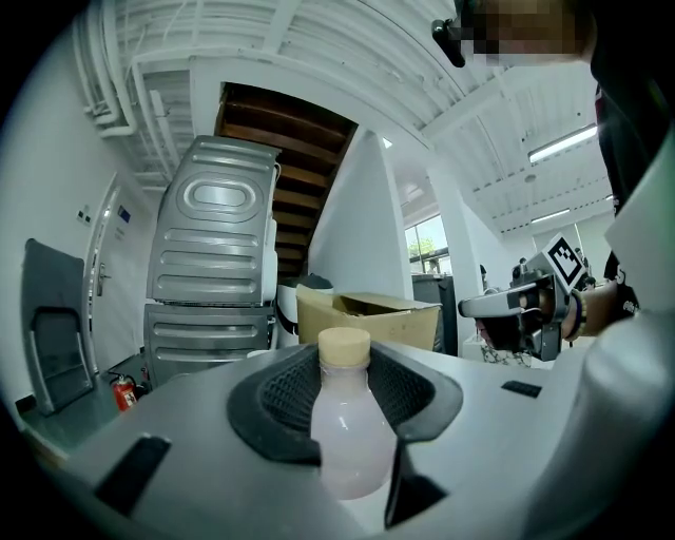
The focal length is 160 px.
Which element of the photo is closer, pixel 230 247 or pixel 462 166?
pixel 230 247

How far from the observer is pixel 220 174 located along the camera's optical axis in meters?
0.573

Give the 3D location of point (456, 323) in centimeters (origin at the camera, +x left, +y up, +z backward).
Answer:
(-135.5, -64.8, -155.5)

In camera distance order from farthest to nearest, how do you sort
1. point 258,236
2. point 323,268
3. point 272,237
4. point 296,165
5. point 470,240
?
point 323,268
point 296,165
point 470,240
point 272,237
point 258,236

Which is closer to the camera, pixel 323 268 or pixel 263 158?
pixel 263 158

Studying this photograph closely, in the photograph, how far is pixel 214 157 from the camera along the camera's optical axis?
21.90 inches

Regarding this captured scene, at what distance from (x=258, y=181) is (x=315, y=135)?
1.063 metres

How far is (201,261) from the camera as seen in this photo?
19.88 inches

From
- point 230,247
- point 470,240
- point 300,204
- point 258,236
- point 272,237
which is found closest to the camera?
point 230,247

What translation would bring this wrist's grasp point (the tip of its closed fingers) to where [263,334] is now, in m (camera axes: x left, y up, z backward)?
(0.318, -0.219, -0.471)

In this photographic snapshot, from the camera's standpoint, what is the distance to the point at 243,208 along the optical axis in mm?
618

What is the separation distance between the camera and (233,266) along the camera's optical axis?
0.569 meters

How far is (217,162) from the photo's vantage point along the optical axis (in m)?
0.565

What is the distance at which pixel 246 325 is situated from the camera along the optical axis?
557 millimetres

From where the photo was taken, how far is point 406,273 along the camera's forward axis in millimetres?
1016

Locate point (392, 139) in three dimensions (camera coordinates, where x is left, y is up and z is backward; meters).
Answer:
(-0.534, 1.288, -1.300)

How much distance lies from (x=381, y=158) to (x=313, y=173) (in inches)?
30.22

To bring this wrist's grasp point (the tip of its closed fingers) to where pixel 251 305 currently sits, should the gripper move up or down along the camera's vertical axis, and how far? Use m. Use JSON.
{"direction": "down", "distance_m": 0.099}

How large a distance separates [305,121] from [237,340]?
1704 millimetres

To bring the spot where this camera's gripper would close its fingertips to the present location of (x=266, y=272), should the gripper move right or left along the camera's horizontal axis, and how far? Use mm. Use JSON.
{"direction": "left", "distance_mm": 329}

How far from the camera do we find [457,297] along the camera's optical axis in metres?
1.392

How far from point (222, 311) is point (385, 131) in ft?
6.070

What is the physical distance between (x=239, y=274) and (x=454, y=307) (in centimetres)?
203.2

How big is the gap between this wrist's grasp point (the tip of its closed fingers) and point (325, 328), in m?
0.500

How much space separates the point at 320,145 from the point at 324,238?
1.133 m

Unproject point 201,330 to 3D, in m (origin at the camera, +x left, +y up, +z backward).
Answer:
(0.517, -0.237, -0.465)

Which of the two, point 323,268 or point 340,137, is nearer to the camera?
point 340,137
